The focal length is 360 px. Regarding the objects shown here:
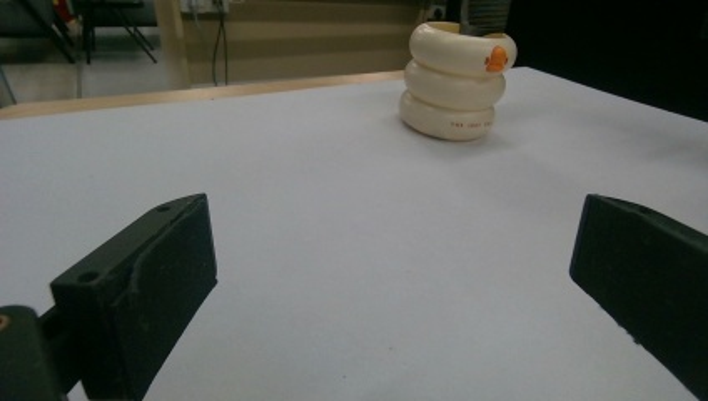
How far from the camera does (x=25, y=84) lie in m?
2.240

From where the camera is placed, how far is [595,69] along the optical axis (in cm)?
85.2

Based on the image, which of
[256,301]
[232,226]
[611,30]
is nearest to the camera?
[256,301]

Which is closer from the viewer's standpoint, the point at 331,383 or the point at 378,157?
the point at 331,383

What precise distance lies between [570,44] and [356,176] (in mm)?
881

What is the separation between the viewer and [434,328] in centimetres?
18.0

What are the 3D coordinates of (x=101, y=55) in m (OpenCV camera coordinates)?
(-2.016, -1.155, 2.862)

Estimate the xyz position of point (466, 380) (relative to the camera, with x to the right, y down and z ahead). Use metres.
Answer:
(0.050, 0.079, 0.159)

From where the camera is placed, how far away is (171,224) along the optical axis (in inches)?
2.90

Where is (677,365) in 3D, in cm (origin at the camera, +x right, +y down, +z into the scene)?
(6.3, 3.2, 7.1)

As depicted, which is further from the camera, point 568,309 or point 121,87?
point 121,87

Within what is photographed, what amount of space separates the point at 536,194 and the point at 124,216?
304 millimetres

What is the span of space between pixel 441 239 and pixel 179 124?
0.868 ft

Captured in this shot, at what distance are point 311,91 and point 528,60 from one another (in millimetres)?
805

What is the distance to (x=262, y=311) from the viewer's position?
0.178 metres

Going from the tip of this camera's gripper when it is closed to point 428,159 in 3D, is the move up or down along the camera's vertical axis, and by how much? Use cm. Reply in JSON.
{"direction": "up", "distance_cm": 4.0}

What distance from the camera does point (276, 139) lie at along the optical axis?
0.337m

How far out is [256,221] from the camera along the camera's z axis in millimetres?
234

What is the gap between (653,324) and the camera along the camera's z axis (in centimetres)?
7.5

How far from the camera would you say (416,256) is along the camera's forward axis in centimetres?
22.3

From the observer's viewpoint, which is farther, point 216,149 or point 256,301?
point 216,149

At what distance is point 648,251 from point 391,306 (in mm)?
128

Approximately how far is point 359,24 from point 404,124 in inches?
59.17

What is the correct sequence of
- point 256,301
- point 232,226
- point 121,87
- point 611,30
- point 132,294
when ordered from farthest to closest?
point 121,87 > point 611,30 > point 232,226 > point 256,301 > point 132,294

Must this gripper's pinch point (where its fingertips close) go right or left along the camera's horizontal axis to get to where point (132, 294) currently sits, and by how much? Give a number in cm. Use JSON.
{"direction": "left", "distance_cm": 4.7}

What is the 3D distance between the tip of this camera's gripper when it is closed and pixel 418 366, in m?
0.090

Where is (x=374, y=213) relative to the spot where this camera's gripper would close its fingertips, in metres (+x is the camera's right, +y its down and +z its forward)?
(0.005, 0.007, 0.144)
